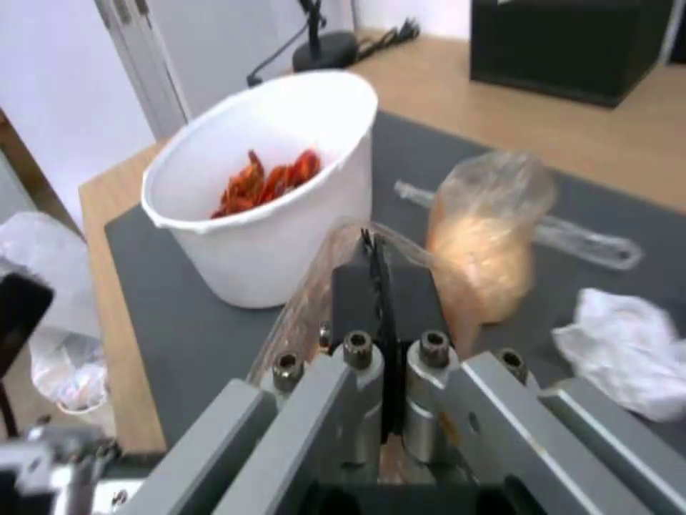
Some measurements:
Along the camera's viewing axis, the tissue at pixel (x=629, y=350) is 18.3 cm out.
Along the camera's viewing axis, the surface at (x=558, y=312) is 25.0 cm out.
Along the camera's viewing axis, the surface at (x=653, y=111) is 38.4 cm out.
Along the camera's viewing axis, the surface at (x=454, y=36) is 69.4 cm out.
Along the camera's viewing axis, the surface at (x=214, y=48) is 97.8 cm out.
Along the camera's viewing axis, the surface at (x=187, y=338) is 31.4 cm out.
